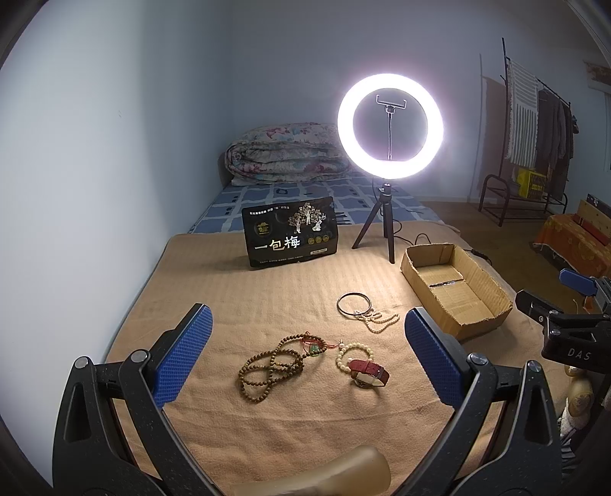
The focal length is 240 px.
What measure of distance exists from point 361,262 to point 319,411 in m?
0.398

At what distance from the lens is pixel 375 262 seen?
0.601 metres

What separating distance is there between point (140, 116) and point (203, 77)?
23.17 inches

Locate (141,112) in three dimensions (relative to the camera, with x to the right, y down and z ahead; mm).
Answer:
(-456, -354, 461)

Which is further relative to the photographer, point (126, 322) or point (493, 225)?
point (493, 225)

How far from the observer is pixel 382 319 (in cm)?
42.7

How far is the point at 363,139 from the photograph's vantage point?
0.512m

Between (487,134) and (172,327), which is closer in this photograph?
(172,327)

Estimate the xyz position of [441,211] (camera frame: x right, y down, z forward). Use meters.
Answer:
(1.161, -0.249, 1.778)

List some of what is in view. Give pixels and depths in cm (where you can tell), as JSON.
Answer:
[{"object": "cream bead bracelet", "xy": [353, 353]}, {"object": "tan blanket", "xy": [237, 305], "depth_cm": 47.0}, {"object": "black printed pouch", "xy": [290, 237], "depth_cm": 58.5}, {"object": "lit ring light", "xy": [390, 128]}, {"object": "metal bangle", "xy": [354, 304]}, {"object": "red-strapped watch", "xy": [369, 375]}]

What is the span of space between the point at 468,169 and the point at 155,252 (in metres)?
2.482

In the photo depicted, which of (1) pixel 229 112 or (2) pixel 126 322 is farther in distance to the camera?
(1) pixel 229 112

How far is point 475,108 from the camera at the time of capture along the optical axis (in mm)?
1510

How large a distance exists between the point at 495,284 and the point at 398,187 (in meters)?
0.951

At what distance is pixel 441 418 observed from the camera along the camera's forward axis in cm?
23.1

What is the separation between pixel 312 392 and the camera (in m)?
0.302

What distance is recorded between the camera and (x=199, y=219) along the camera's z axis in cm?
91.7

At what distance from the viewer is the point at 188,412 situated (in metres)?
0.254
